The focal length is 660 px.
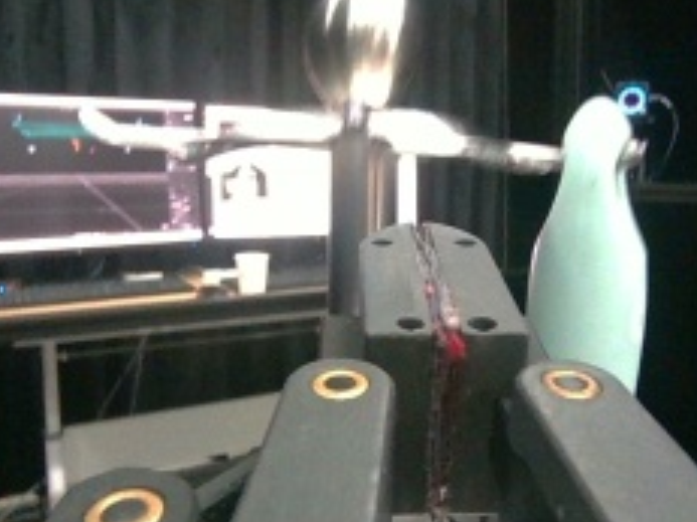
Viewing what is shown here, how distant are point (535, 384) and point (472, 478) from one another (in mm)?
20

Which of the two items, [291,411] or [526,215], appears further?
[526,215]

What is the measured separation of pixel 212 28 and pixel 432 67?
0.83 m

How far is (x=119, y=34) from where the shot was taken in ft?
6.10

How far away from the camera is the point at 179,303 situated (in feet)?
3.65

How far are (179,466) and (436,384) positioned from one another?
1757 millimetres

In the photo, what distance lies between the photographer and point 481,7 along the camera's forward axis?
246.5cm

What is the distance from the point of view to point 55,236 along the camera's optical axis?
4.850ft

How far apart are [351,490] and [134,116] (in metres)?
1.60

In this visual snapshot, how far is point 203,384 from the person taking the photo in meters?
1.93

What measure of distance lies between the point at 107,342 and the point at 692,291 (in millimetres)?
1444

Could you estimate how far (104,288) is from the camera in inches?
56.28

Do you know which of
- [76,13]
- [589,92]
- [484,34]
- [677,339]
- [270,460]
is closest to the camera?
[270,460]

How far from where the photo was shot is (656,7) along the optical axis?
4.518 feet

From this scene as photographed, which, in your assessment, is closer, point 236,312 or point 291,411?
point 291,411

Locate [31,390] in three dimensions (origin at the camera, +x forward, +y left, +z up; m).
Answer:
(1.922, 0.927, -0.380)

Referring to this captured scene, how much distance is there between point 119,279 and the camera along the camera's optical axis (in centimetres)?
151.9

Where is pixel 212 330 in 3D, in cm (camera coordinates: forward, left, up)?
(192.4, 39.7, -20.3)

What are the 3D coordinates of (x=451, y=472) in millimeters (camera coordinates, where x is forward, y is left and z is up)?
(85, -13, -27)

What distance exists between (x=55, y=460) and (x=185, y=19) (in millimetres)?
1276

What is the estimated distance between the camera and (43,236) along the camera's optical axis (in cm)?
146.7

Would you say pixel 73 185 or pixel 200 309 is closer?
pixel 200 309

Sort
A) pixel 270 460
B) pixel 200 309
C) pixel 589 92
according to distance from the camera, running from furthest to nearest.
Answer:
pixel 589 92
pixel 200 309
pixel 270 460
